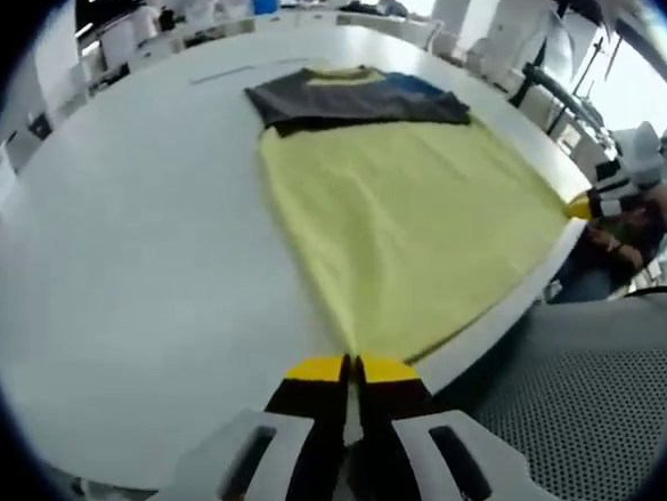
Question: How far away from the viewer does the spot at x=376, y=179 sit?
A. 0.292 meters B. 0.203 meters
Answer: B

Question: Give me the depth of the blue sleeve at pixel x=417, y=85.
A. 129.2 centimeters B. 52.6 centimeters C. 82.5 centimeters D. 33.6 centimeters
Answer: D

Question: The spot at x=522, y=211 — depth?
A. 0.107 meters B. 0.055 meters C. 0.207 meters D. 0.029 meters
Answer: C

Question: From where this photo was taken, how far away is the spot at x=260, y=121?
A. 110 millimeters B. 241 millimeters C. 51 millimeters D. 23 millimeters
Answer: B

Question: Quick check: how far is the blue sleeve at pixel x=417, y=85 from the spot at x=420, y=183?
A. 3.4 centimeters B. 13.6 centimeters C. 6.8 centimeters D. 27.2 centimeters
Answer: D

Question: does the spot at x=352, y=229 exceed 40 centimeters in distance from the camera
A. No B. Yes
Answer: A

